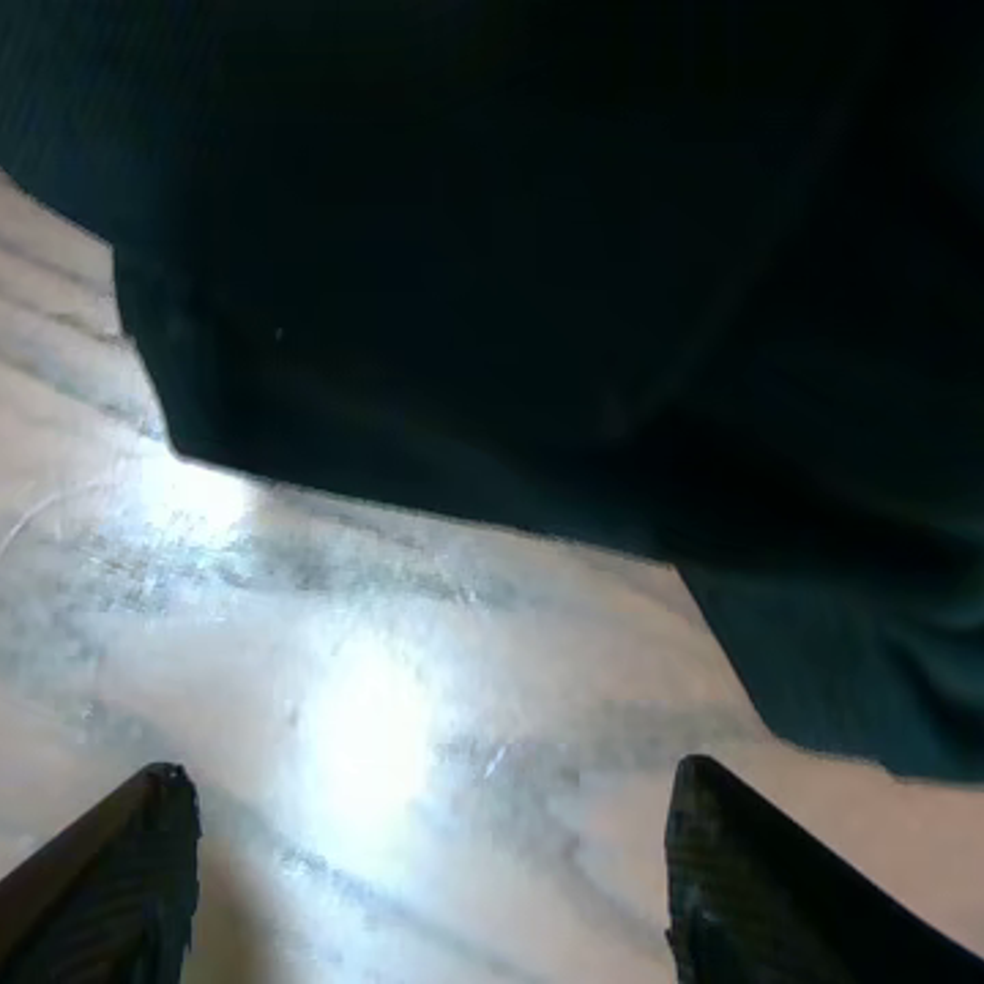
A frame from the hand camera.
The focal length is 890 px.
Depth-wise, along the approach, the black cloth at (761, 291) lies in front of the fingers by 5 centimeters.
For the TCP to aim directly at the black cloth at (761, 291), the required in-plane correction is 5 centimeters right and 4 centimeters up.
